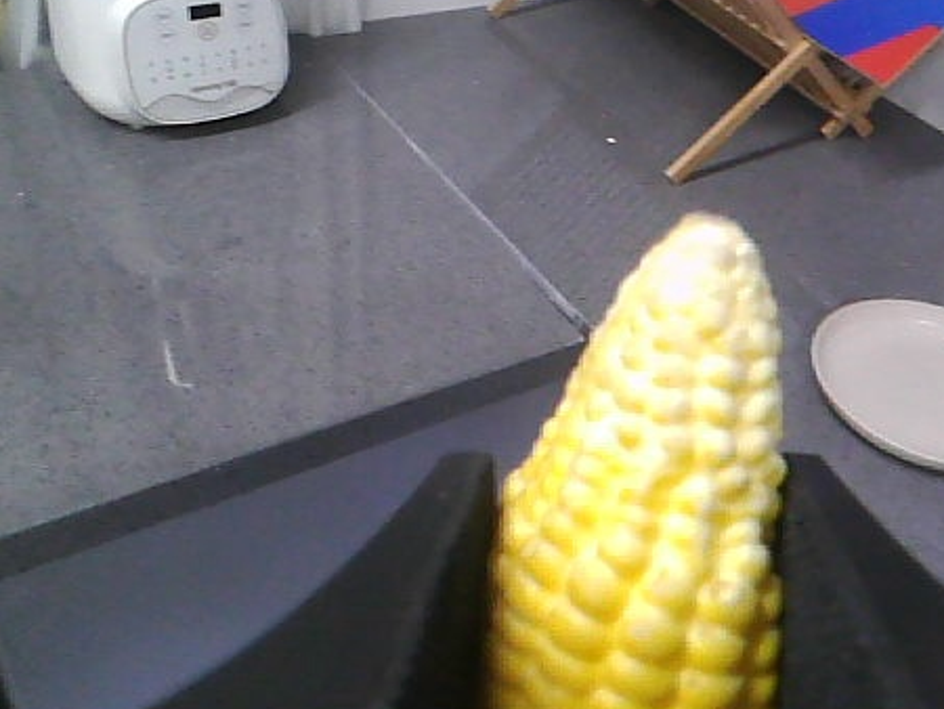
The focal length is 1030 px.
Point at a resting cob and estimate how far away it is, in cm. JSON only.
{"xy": [632, 645], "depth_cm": 9.8}
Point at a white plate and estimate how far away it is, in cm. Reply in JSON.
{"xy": [926, 382], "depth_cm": 86.4}
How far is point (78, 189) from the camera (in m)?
0.905
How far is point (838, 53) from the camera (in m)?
1.029
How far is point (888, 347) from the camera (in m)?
0.892
